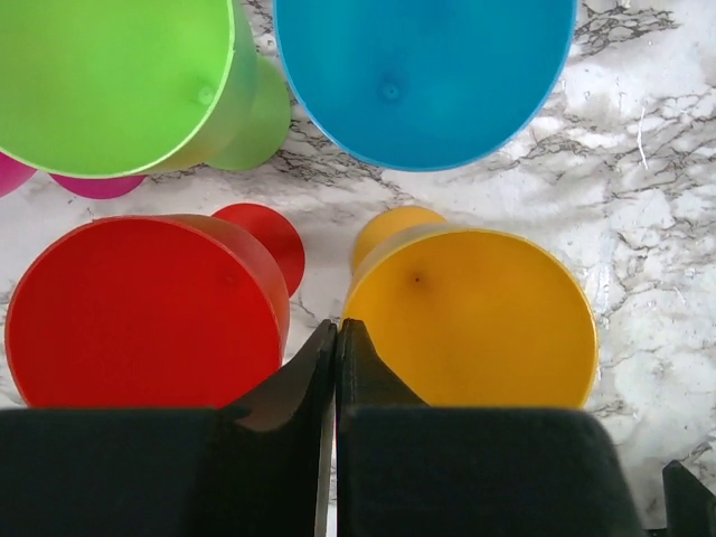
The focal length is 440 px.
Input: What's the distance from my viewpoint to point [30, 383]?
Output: Approximately 13.5 centimeters.
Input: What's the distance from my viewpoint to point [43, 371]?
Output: Approximately 13.8 centimeters.
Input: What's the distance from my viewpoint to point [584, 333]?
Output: Approximately 14.3 centimeters.
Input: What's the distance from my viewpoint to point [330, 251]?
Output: Approximately 29.4 centimeters.
